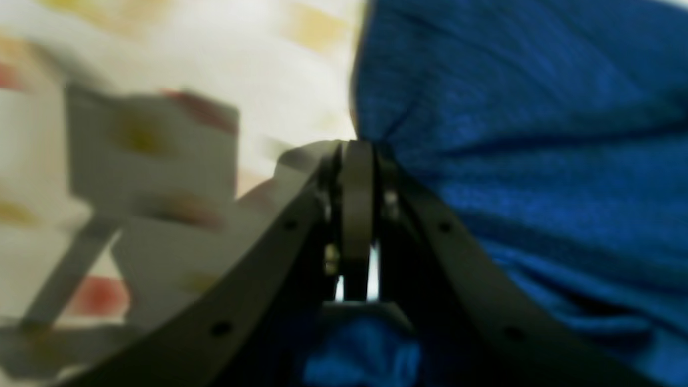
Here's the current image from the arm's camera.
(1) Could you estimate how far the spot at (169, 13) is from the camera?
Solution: 10.2 cm
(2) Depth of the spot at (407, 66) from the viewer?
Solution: 11.2 cm
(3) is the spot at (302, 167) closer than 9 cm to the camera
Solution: nope
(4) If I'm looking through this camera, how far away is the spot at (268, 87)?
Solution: 10.9 cm
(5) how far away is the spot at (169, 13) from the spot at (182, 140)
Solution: 3.4 cm
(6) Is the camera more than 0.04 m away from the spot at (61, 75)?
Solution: yep
